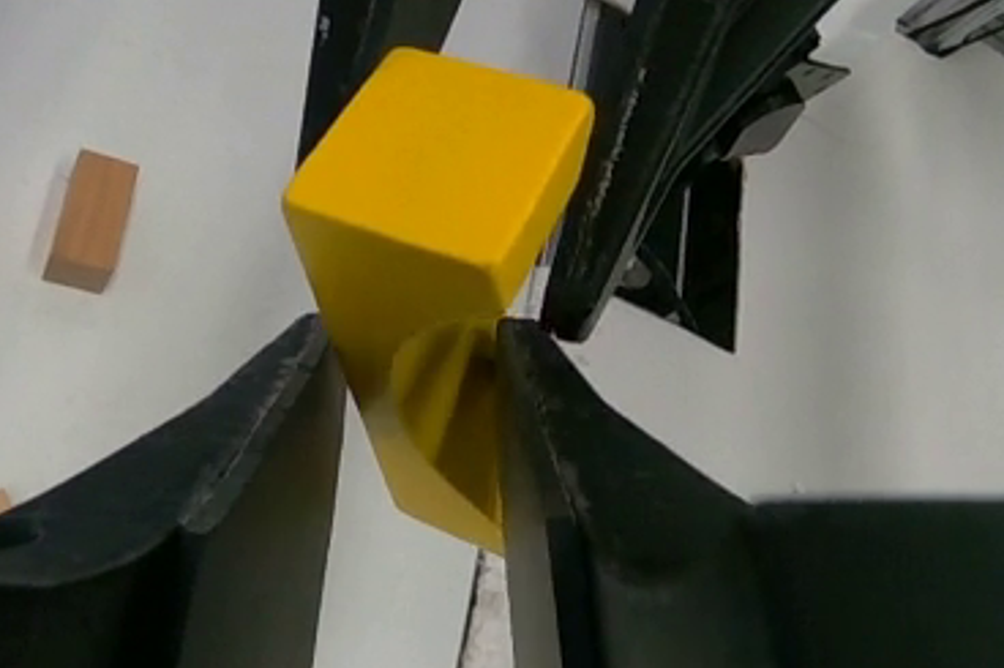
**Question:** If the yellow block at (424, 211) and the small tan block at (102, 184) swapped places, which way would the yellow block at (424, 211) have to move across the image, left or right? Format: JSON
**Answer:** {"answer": "left"}

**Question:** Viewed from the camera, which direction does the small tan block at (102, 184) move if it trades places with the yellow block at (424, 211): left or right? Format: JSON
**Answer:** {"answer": "right"}

